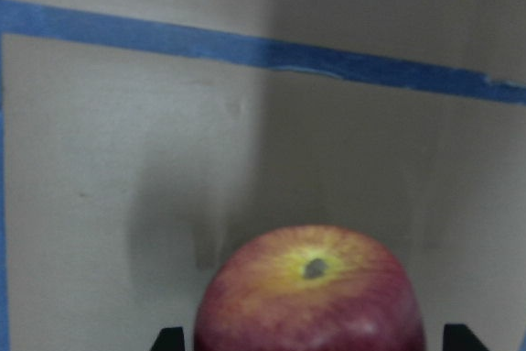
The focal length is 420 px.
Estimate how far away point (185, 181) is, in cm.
16.3
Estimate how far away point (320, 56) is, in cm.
15.6
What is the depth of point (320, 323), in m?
0.14
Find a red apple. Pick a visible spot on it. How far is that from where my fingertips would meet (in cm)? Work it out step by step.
Where the fingertips would meet: at (310, 335), depth ≈ 16.0 cm
Red apple: at (308, 316), depth ≈ 14.1 cm
Forward = object depth - fingertip depth = 14.1 - 16.0 = -1.9 cm
Right of the fingertips ≈ -0.2 cm
Down from the fingertips ≈ -1.3 cm
Distance = √(forward² + right² + down²) = √((-1.9)² + (-0.2)² + (-1.3)²) = 2.3 cm
